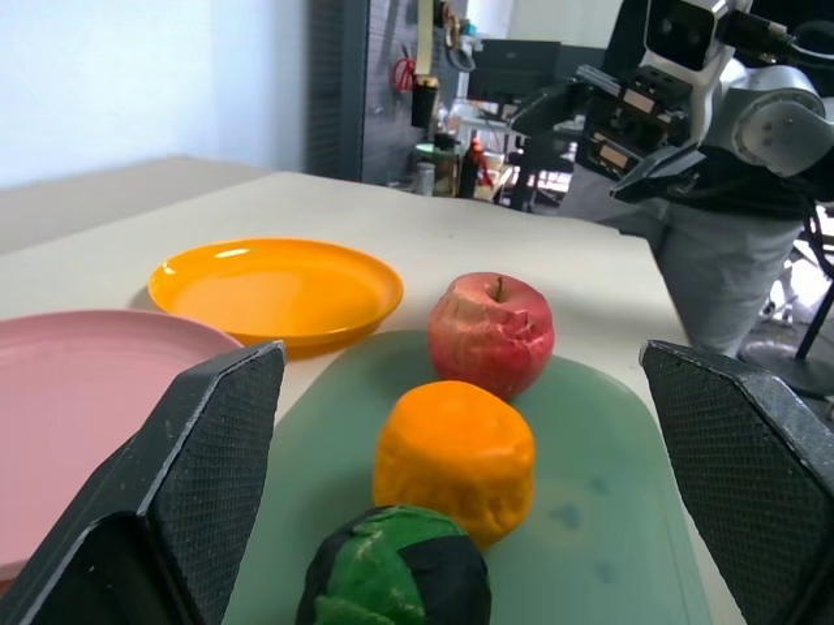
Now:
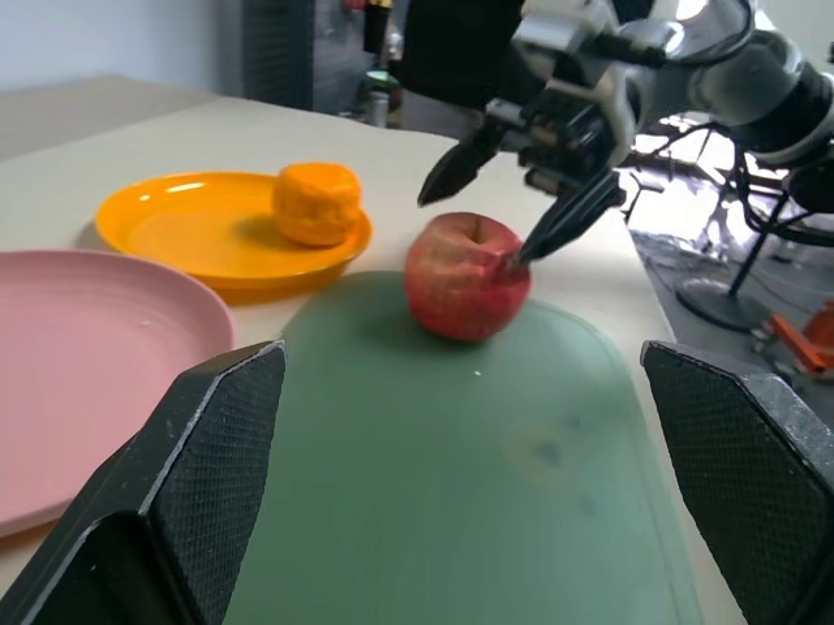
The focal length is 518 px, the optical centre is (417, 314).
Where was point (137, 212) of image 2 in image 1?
[185, 277]
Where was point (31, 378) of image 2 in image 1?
[73, 426]
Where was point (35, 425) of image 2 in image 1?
[70, 470]
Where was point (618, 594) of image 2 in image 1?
out of view
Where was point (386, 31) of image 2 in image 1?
[433, 108]
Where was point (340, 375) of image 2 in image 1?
[360, 431]
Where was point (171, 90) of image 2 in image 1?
[231, 167]
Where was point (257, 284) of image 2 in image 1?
[288, 342]
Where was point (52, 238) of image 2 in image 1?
[110, 300]
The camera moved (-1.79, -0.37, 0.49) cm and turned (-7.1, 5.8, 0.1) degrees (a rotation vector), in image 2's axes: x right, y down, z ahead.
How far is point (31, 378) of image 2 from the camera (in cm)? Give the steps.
Match in image 1: (73, 426)
Lens distortion: small
With the camera's turn undone = (73, 426) rotated by (7.1, -5.8, -0.1) degrees = (0, 367)
Shift in x = 0 - 31 = -31 px
Pixels from centre = 0 - 417 = -417 px
Depth = (focal length * move right - pixels from centre * move ahead) / shift = (518 * (-1.79) - (-417) * 0.49) / (-31) = (-927.22 - (-204.33)) / (-31) = -722.89 / (-31) = 23.3 cm
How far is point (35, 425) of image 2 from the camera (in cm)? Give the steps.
Match in image 1: (70, 470)
Lens distortion: small
With the camera's turn undone = (70, 470) rotated by (7.1, -5.8, -0.1) degrees = (1, 412)
Shift in x = 1 - 35 = -34 px
Pixels from centre = 1 - 417 = -416 px
Depth = (focal length * move right - pixels from centre * move ahead) / shift = (518 * (-1.79) - (-416) * 0.49) / (-34) = (-927.22 - (-203.84)) / (-34) = -723.38 / (-34) = 21.3 cm
